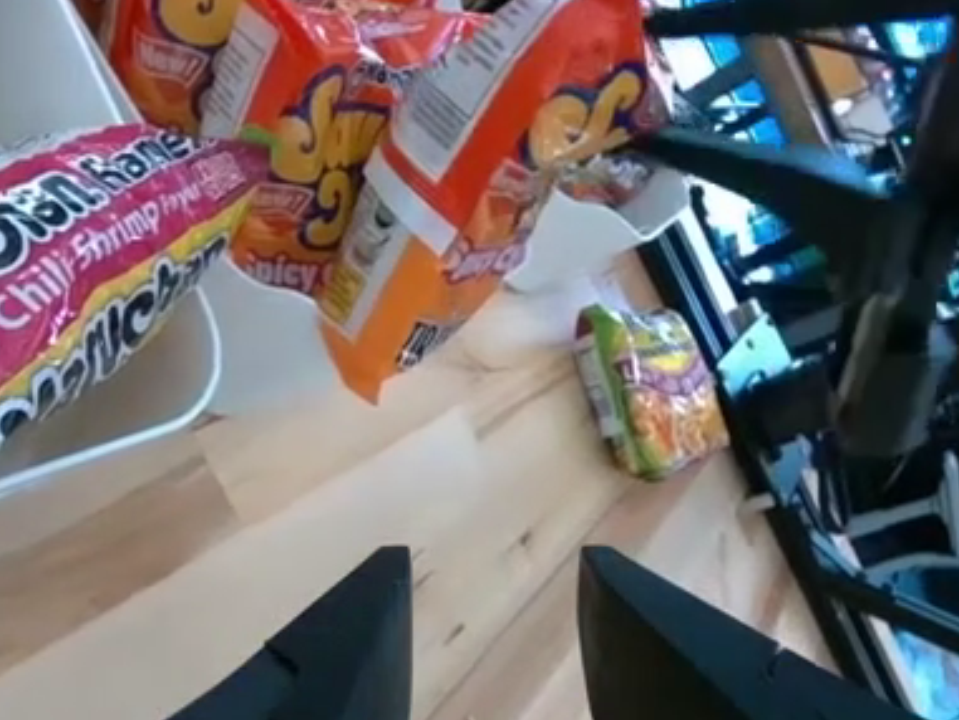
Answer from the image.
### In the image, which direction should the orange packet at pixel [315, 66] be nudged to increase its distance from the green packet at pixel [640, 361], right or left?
left

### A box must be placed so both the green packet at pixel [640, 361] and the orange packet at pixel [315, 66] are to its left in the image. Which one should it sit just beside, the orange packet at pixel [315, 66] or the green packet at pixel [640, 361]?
the green packet

